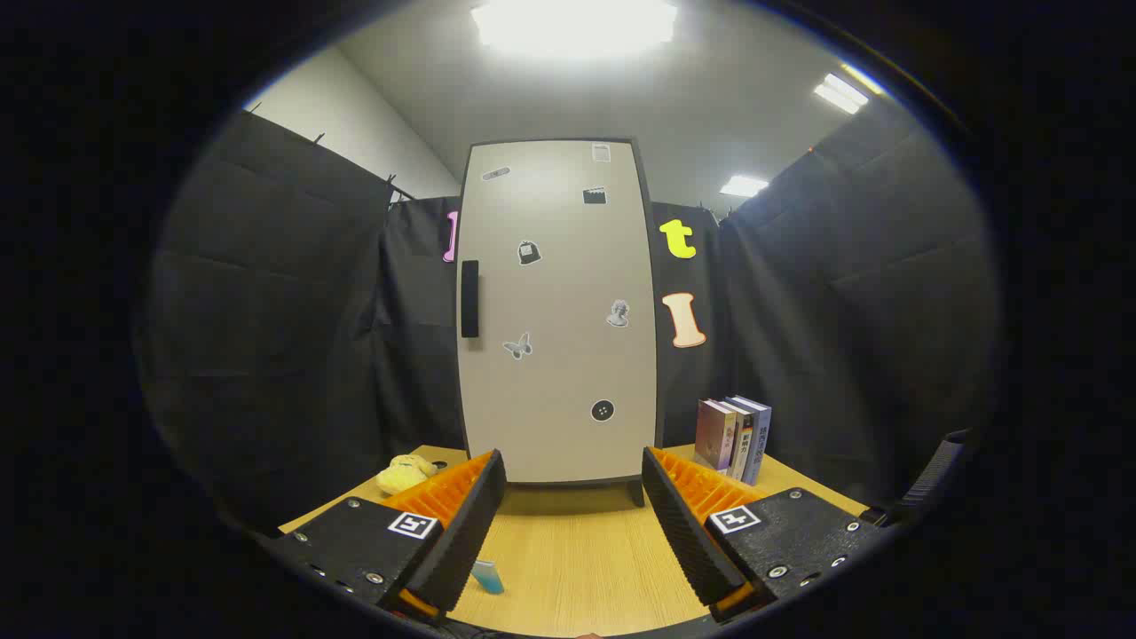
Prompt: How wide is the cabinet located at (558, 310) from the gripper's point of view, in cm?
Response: 35.1

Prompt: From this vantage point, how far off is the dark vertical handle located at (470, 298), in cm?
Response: 48.9

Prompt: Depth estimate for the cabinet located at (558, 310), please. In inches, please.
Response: 19.8

